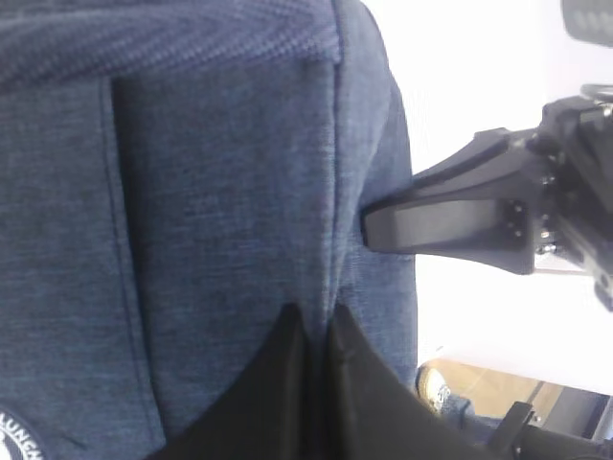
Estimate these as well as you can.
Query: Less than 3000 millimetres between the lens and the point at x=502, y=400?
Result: Yes.
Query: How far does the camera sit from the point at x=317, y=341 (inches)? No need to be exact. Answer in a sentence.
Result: The point at x=317, y=341 appears at a camera distance of 4 inches.
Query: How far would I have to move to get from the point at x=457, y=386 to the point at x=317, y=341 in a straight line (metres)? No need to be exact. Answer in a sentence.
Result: A straight line from the point at x=457, y=386 to the point at x=317, y=341 would be 2.13 metres long.
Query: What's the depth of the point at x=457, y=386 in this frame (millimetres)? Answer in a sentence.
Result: The point at x=457, y=386 is at a depth of 2005 millimetres.
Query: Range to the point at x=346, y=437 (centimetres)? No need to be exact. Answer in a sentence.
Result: The point at x=346, y=437 has a depth from the camera of 7 centimetres.
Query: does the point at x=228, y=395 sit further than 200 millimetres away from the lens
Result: No.
